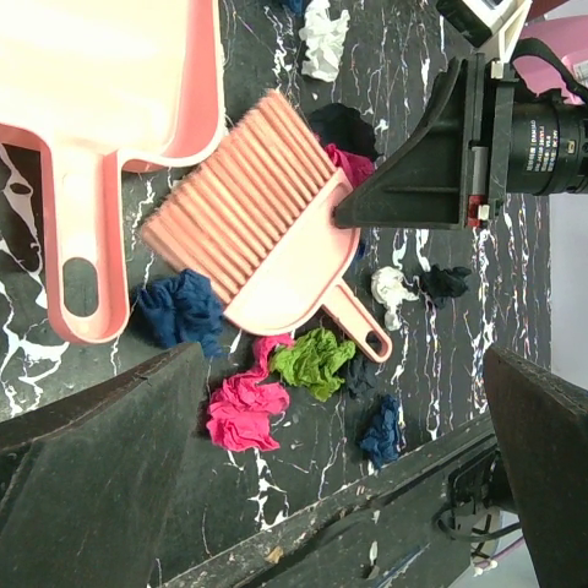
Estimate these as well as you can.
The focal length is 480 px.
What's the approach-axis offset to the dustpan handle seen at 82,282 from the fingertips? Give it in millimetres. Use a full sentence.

The gripper's remaining advance to be level with the dustpan handle seen at 82,282 is 40mm.

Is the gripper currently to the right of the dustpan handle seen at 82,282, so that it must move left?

yes

